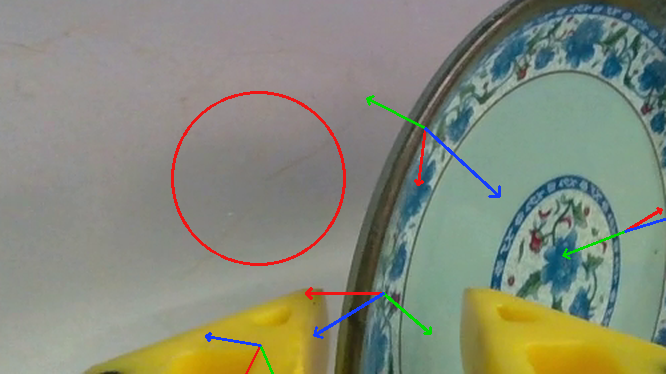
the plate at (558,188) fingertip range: 0.062 metres
